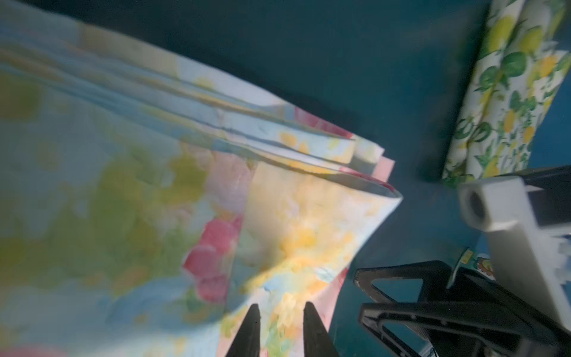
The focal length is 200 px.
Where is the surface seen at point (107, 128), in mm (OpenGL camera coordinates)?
(-56, 19, -64)

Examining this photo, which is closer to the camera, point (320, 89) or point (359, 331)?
point (320, 89)

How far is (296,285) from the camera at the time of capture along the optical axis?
0.392 ft

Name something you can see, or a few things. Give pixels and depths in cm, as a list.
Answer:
- flowered skirt [123,216]: 6.9 cm

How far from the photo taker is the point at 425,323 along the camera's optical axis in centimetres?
12.7

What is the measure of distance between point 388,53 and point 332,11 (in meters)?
0.057

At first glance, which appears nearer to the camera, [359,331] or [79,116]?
[79,116]

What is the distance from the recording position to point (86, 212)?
0.065 meters

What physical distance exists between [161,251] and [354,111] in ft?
0.443

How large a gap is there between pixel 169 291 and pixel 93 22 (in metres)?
0.093

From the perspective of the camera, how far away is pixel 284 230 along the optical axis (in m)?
0.102

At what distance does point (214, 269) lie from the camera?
0.090 meters

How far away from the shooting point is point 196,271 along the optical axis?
86 millimetres

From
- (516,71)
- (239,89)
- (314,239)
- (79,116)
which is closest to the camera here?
(79,116)

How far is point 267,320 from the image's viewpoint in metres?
0.117

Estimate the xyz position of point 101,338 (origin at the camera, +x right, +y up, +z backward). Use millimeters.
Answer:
(-67, -50, -73)

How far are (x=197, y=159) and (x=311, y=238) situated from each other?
0.223 ft

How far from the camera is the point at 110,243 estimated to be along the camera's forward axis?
0.225ft
